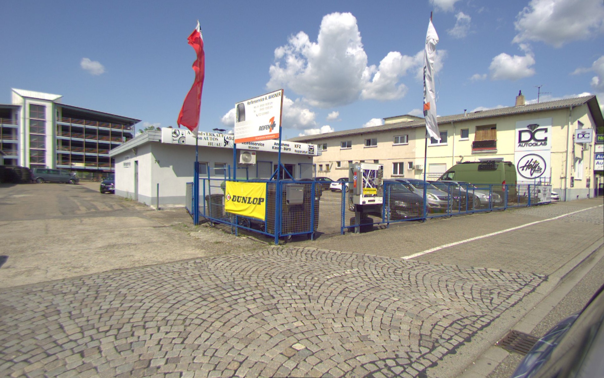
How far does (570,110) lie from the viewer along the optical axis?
2436 centimetres

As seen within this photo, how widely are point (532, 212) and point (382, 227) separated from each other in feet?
33.1

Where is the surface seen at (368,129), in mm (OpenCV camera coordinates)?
(8823, -6628, 38828)

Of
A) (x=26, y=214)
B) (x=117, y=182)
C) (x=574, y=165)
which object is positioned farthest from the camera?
(x=574, y=165)

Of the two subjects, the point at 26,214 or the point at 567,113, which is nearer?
the point at 26,214

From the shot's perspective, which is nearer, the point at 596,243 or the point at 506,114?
the point at 596,243

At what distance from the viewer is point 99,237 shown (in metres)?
7.26

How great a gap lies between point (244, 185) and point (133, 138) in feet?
33.0

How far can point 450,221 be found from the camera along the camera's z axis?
1025 centimetres

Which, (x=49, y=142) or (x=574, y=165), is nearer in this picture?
(x=574, y=165)

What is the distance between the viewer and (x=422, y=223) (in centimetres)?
985

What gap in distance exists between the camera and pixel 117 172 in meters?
19.2

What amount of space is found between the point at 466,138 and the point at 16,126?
7455 cm

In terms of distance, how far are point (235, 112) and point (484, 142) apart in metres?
28.3

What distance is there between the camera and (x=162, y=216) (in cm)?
1132

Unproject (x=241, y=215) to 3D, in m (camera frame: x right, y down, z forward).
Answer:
(-1.38, 0.71, 7.66)

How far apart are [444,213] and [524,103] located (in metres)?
24.6

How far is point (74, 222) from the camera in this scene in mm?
9746

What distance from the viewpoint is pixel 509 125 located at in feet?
90.3

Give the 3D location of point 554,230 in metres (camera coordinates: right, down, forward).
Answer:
(7.62, 1.29, 9.28)

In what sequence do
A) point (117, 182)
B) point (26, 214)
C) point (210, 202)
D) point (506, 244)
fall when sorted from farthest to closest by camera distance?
point (117, 182)
point (26, 214)
point (210, 202)
point (506, 244)

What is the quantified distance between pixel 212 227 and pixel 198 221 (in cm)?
138

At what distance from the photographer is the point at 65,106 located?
206ft
